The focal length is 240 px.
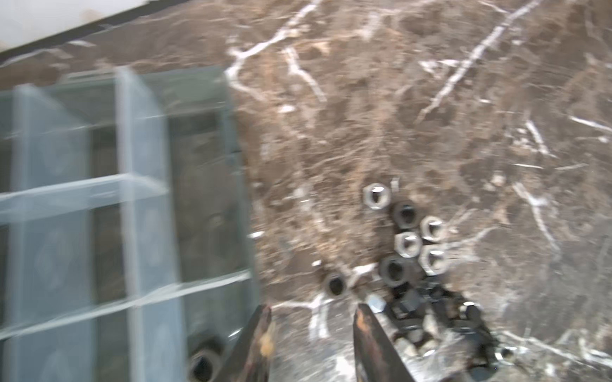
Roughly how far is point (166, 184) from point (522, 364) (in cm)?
33.5

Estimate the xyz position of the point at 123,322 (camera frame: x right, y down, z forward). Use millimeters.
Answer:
(-139, 94, 187)

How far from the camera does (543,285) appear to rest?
0.218 meters

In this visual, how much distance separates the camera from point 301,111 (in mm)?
234

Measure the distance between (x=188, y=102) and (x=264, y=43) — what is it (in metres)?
0.100

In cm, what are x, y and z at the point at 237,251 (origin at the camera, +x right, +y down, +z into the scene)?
(-5.8, 4.7, 20.5)

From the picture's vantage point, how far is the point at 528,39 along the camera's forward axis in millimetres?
272

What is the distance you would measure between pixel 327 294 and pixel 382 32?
0.869 feet

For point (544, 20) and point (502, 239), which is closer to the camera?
point (502, 239)

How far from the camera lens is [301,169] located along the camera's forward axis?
0.223 m

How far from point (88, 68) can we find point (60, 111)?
0.072m

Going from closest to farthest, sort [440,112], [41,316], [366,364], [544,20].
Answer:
[366,364] < [41,316] < [440,112] < [544,20]

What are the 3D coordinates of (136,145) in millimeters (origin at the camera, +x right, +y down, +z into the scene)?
(-115, -29, 163)

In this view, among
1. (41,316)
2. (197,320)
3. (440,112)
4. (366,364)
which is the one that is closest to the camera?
(366,364)

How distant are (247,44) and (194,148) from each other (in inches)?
4.62

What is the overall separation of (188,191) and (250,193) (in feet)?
0.175

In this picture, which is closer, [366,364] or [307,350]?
[366,364]

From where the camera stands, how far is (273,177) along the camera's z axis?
0.720ft

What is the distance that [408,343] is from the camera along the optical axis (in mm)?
195

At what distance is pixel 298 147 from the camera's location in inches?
8.94

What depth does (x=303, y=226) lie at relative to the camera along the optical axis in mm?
213

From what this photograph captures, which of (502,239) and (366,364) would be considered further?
(502,239)

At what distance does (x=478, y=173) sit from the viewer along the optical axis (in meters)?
0.235
